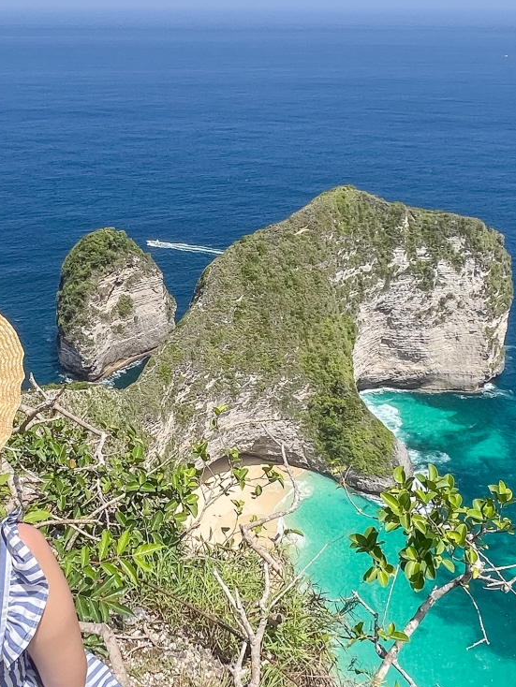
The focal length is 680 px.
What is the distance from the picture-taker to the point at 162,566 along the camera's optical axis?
5379 mm

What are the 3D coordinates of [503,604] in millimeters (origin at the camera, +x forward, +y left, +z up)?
(23368, -8154, -8724)

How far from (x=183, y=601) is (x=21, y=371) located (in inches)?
134

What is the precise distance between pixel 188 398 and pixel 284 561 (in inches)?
814

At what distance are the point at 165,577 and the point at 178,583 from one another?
0.11 m

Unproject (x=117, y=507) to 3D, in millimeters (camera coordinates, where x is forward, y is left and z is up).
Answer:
(5547, 1171, -1365)

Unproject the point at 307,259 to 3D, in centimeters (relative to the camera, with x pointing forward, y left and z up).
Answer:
(3044, -215, 372)

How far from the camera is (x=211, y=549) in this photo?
19.6 ft

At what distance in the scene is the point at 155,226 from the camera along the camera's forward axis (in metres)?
57.5

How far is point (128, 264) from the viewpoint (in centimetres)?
3589

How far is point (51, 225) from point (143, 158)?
2590 centimetres

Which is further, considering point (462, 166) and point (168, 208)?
point (462, 166)

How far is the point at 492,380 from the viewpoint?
36491 mm

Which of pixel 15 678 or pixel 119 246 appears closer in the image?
pixel 15 678

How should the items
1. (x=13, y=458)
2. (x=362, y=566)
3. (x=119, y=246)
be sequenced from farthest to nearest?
(x=119, y=246) > (x=362, y=566) > (x=13, y=458)

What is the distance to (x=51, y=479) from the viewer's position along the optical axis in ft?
18.3

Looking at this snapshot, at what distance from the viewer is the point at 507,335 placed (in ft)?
137

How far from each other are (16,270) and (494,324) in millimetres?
30990

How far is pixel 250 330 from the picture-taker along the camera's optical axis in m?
28.5

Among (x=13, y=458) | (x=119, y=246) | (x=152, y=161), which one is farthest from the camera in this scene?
(x=152, y=161)

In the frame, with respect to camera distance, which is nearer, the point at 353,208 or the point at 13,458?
the point at 13,458

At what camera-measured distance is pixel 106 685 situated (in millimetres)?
3183

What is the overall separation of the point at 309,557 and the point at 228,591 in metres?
19.2
